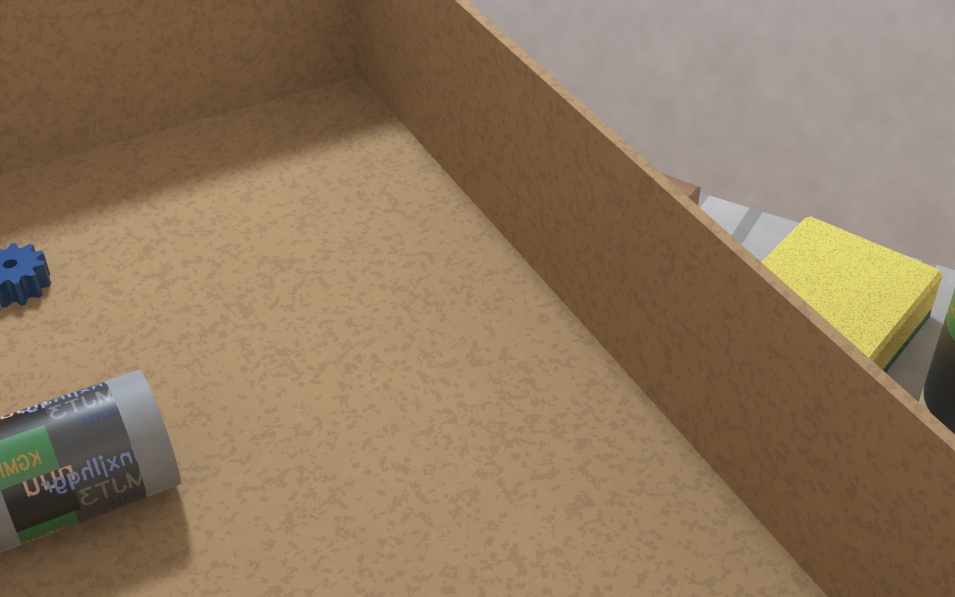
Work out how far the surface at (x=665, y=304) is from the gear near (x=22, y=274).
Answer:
0.327 metres.
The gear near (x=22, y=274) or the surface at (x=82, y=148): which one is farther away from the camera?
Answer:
The surface at (x=82, y=148).
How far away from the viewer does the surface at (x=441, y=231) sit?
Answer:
0.684 metres.
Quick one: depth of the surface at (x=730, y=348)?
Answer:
0.508 metres.
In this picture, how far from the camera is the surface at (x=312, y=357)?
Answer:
0.610 metres.
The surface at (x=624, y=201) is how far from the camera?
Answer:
0.548 metres.
